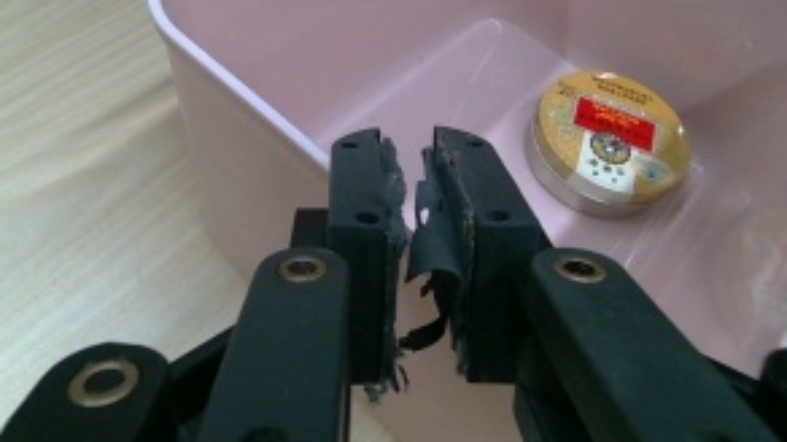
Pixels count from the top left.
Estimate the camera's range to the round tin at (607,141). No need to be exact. 26 centimetres
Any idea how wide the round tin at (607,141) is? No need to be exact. 7 centimetres
